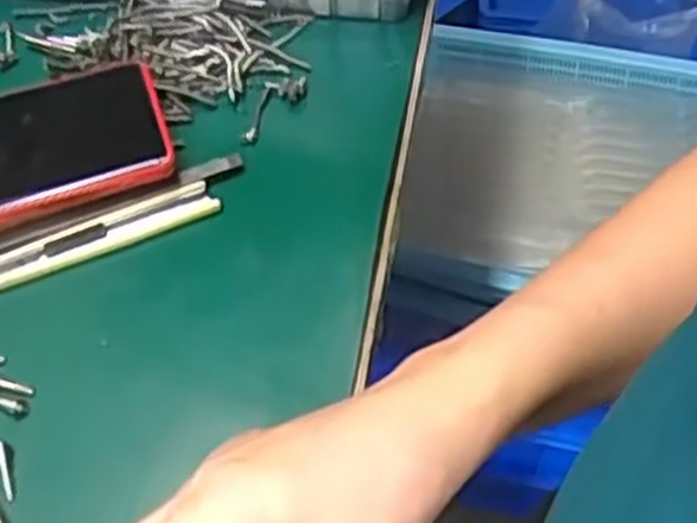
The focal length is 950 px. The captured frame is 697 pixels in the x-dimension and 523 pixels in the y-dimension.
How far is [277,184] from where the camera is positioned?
467 mm

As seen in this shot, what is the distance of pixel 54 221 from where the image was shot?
44.1cm

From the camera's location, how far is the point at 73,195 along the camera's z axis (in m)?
0.437

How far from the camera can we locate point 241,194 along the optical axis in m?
0.460

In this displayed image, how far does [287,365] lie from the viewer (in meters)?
0.407

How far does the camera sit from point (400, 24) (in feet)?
1.731

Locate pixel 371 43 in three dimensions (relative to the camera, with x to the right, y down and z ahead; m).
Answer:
(0.013, -0.122, 0.521)

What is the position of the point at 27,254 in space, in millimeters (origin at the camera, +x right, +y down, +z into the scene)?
(-145, -4, 437)

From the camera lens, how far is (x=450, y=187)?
2.601 ft

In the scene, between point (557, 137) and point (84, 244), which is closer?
point (84, 244)

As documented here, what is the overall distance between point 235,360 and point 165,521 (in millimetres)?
128

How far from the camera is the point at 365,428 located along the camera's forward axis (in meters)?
0.301

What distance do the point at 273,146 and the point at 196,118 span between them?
44 mm

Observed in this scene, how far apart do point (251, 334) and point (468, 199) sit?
1.349ft

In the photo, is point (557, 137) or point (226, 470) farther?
point (557, 137)

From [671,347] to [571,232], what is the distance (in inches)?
20.87

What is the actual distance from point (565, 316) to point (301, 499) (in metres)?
0.113

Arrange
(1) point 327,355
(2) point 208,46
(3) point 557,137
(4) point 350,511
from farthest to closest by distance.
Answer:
(3) point 557,137 > (2) point 208,46 > (1) point 327,355 > (4) point 350,511

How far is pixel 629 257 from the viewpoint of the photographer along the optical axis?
0.352 meters

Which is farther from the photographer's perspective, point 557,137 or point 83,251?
point 557,137

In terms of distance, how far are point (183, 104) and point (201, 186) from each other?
2.26 inches

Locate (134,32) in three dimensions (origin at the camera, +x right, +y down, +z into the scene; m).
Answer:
(-0.116, -0.124, 0.508)

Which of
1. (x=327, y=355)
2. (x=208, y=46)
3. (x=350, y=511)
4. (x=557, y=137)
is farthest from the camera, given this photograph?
(x=557, y=137)
